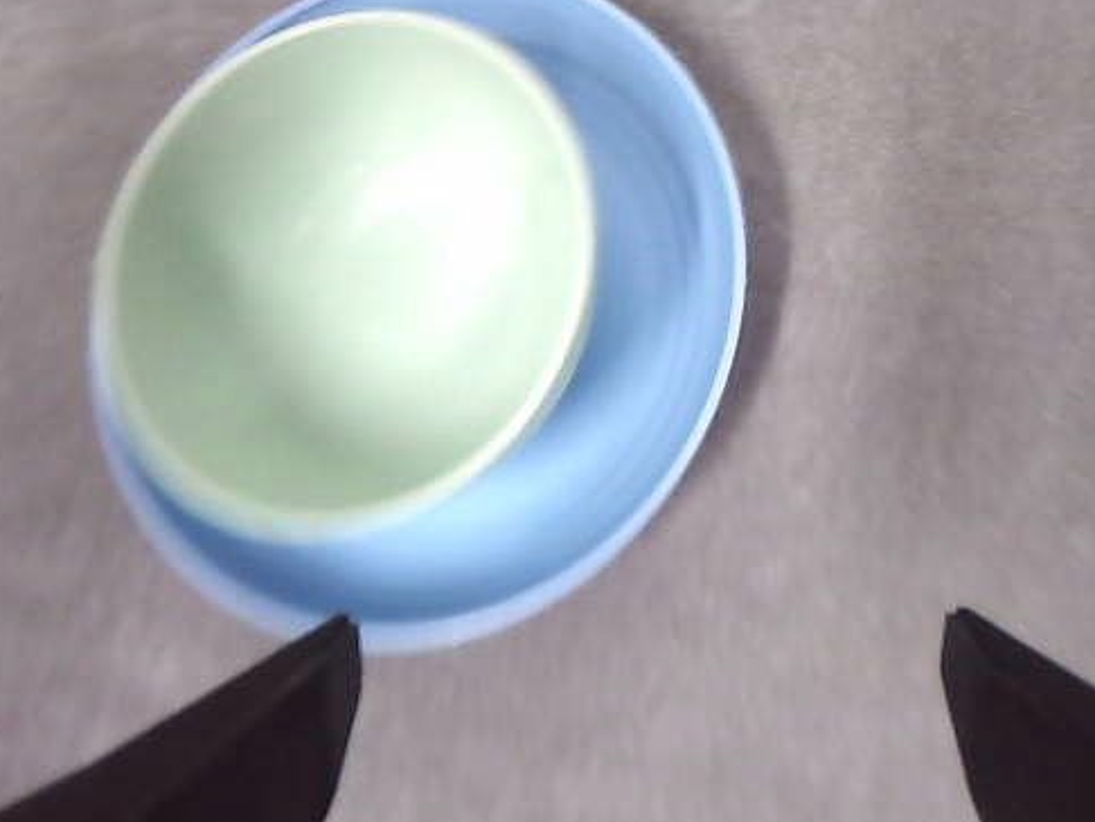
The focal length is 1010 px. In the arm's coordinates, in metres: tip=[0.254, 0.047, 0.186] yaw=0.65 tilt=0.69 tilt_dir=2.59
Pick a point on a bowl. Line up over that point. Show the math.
Bowl: pixel (341, 271)
Going straight down, the gripper lands at: (819, 665)
Offset right in the picture: about -0.144 m
Offset up in the picture: about 0.120 m
Picture right, in the arm's axes = (cos(yaw), sin(yaw)) = (cos(0.65), sin(0.65)) = (0.796, 0.605)
Picture up, in the arm's axes = (-sin(yaw), cos(yaw)) = (-0.605, 0.796)
Move = offset right * picture right + offset up * picture up = -0.144 * (0.796, 0.605) + 0.120 * (-0.605, 0.796) = (-0.187, 0.008) m
Goal = tip + move = (0.254, 0.047) + (-0.187, 0.008) = (0.067, 0.055) m
Length of the move = sqrt((-0.187)^2 + 0.008^2) = 0.187 m
Lined up before the move (within 0.02 m)? 0.187 >= 0.02, so no
